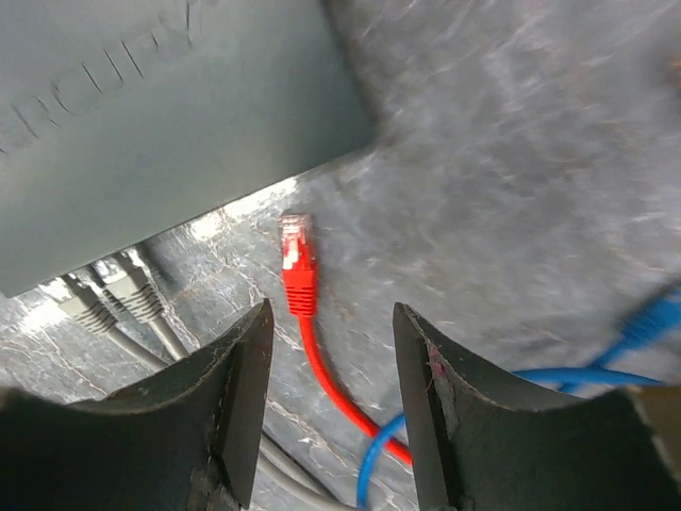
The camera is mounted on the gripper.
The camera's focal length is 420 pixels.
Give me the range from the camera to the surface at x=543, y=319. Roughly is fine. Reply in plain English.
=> It's roughly 18 centimetres from the lens.
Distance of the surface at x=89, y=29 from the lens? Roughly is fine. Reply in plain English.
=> I'd say 12 centimetres.
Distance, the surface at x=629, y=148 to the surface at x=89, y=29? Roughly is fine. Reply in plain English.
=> approx 18 centimetres
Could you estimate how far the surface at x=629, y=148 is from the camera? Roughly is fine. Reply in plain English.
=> About 14 centimetres from the camera.
